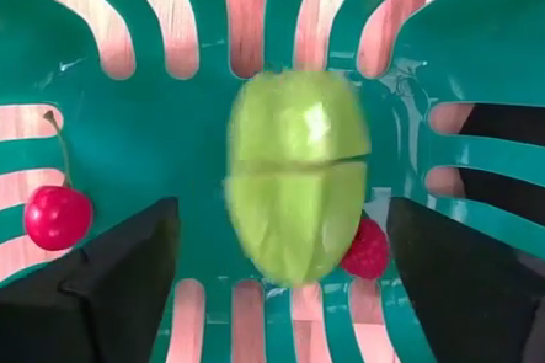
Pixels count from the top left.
Which side is the red cherry at (58, 208) on compared to the strawberry at (364, 262) in the image, right or left? -> left
If the gripper were moved 9.6 cm forward, would its fingertips pass beyond the strawberry at (364, 262)? Write 1 for yes and 0 for no. -> 1
